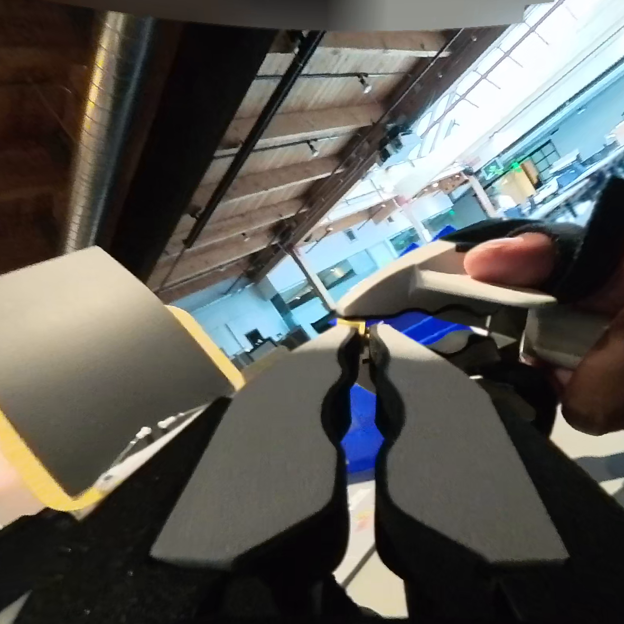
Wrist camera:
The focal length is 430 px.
What depth would a depth sensor at the camera report for pixel 617,191, in cm? Answer in JSON.
=> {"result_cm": 12.4}
Would pixel 12,148 be more than 900 cm from the camera in this shot? Answer in JSON.
=> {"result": false}
Which one is closer to the lens, pixel 60,96 or pixel 562,622, in this image? Answer in JSON.
=> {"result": "pixel 562,622"}
How far are pixel 568,540 and pixel 90,160 from each other, in cm? Answer in JSON.
=> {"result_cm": 349.6}
If I'm looking through this camera, how far away is pixel 90,160, in cm? Answer in JSON.
=> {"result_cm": 309.9}
Please estimate how far pixel 25,397 lies from pixel 562,622. I need it in cm. Answer in JSON.
=> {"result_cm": 78.7}
i need the depth for pixel 568,540
I need it in cm. Answer in JSON.
=> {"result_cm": 5.7}
